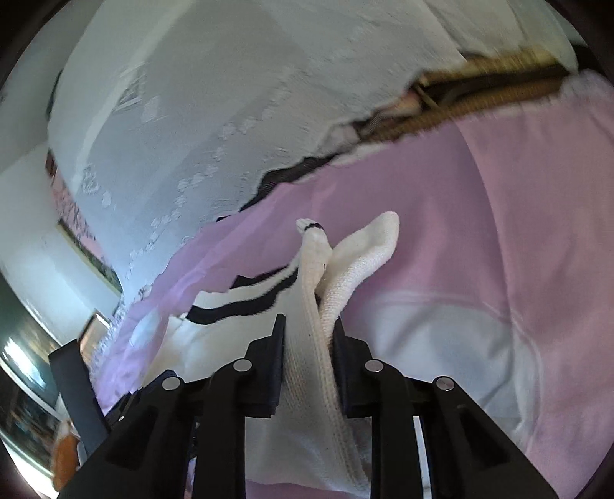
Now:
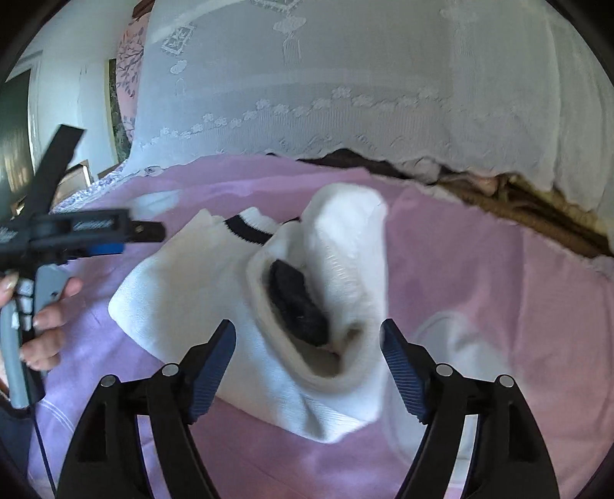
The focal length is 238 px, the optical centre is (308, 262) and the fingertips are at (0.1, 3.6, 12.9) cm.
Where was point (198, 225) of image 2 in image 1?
[170, 331]
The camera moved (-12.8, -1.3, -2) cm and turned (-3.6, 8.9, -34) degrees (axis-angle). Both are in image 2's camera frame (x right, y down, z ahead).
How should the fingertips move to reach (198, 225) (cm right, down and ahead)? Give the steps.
Match in image 1: (170, 331)
Lens distortion: too large to triangulate
Depth by eye ≈ 30.2 cm
Right of the camera ≈ -15.3 cm
Down from the camera ≈ -5.1 cm
Offset = (right, down, depth) − fingertips = (-15.3, -5.1, 30.2) − (0.1, 3.6, 12.9) = (-15.4, -8.7, 17.3) cm
Between the fingers? no
